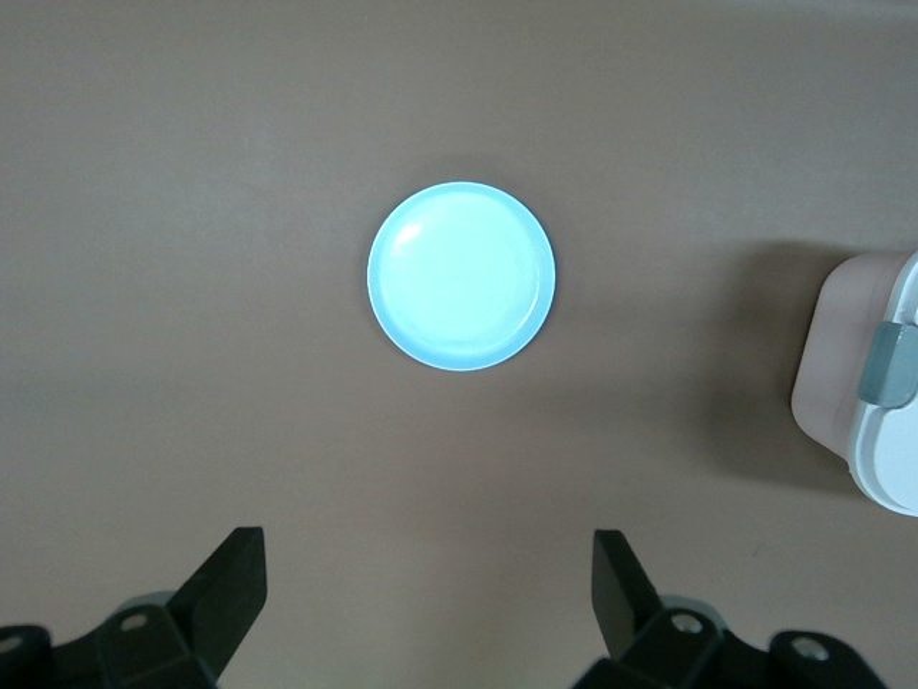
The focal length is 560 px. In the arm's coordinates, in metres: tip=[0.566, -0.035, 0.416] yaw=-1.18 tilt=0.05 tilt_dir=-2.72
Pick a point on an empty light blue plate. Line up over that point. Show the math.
Empty light blue plate: at (461, 277)
Going straight down, the gripper lands at: (453, 355)
Gap right in the picture ≈ 0.010 m
Gap up in the picture ≈ 0.079 m
Picture right, in the arm's axes = (cos(yaw), sin(yaw)) = (cos(-1.18), sin(-1.18)) = (0.381, -0.925)
Picture up, in the arm's axes = (-sin(yaw), cos(yaw)) = (0.925, 0.381)
Move = gap right × picture right + gap up × picture up = 0.010 × (0.381, -0.925) + 0.079 × (0.925, 0.381) = (0.077, 0.021) m
Target = tip + move = (0.566, -0.035) + (0.077, 0.021) = (0.643, -0.014) m
Distance to move = √(0.077² + 0.021²) = 0.080 m
Lined up before moving (within 0.02 m)? 0.080 ≥ 0.02, so no
